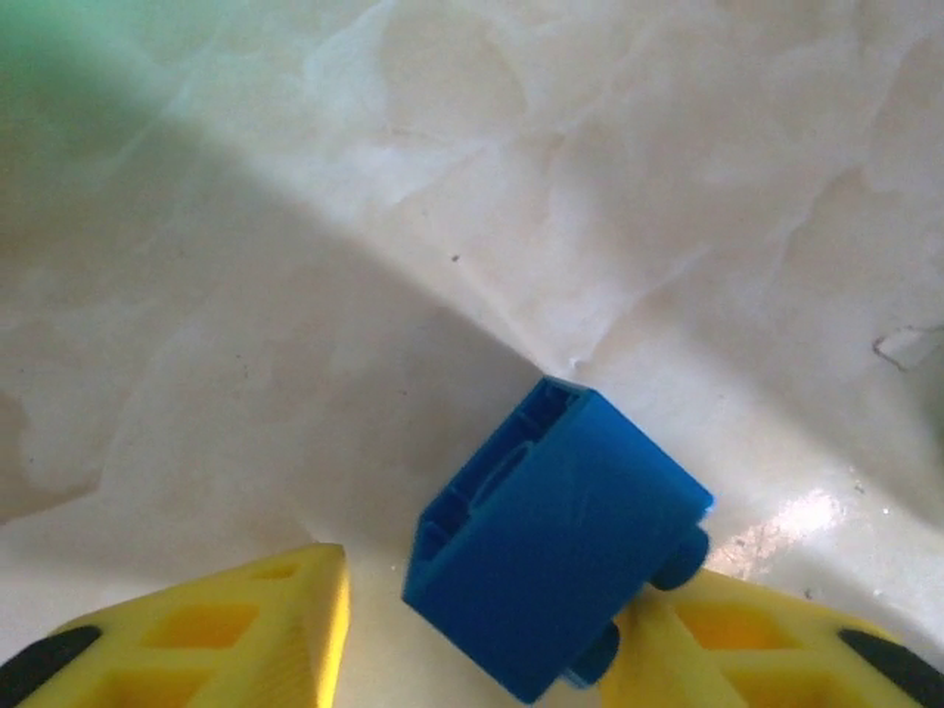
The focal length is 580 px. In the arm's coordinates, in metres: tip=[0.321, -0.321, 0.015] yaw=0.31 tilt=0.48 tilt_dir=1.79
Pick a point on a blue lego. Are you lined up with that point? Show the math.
Blue lego: pixel (568, 512)
Spot straight below the gripper: (467, 570)
Offset right in the image ≈ 0.010 m
Offset up in the image ≈ 0.016 m
Image right, in the arm's axes = (cos(yaw), sin(yaw)) = (cos(0.31), sin(0.31)) = (0.952, 0.305)
Image up, in the arm's axes = (-sin(yaw), cos(yaw)) = (-0.305, 0.952)
Move = offset right · image right + offset up · image up = 0.010 · (0.952, 0.305) + 0.016 · (-0.305, 0.952) = (0.005, 0.018) m
New position = tip + move = (0.321, -0.321) + (0.005, 0.018) = (0.326, -0.303) m
Length of the move = √(0.005² + 0.018²) = 0.019 m
Lined up (within 0.02 m)? 0.019 < 0.02, so yes
